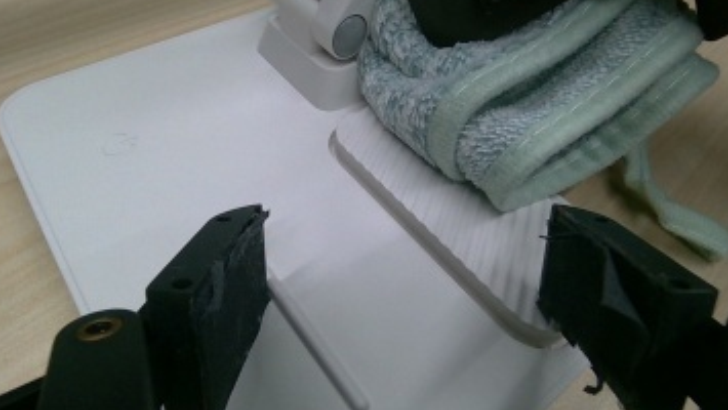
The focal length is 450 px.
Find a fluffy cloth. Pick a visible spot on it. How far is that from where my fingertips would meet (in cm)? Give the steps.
Where the fingertips would meet: pixel (409, 240), depth ≈ 11.2 cm
Fluffy cloth: pixel (523, 107), depth ≈ 10.9 cm
Ahead = object depth - fingertip depth = 10.9 - 11.2 = -0.3 cm
Right of the fingertips ≈ 2.8 cm
Down from the fingertips ≈ -3.3 cm
Total distance = sqrt(ahead^2 + right^2 + down^2) = sqrt((-0.3)^2 + 2.8^2 + (-3.3)^2) = 4.3 cm
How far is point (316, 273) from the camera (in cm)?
10.1
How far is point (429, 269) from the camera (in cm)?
11.9
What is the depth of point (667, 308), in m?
0.062
